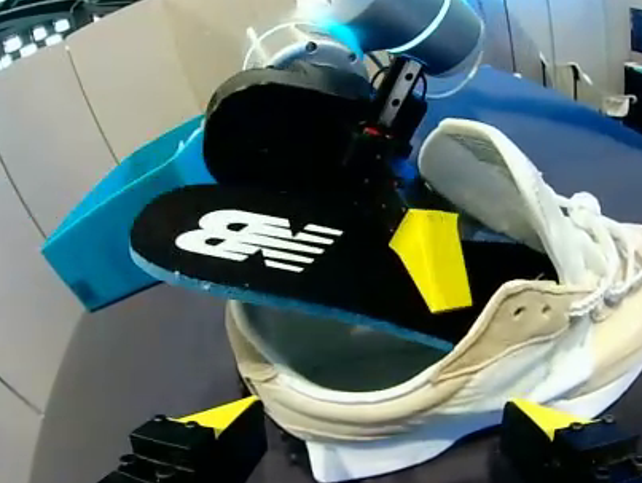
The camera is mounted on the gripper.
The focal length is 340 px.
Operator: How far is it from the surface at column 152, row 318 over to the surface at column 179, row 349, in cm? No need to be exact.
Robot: My estimate is 9 cm.
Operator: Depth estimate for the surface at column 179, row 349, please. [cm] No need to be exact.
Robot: It's about 31 cm away.
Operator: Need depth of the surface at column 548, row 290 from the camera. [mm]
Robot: 100 mm.
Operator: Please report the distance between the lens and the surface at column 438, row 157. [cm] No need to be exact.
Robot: Estimated at 13 cm.
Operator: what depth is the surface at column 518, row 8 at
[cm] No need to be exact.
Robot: 148 cm, roughly.
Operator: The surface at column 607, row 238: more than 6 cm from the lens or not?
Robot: Yep
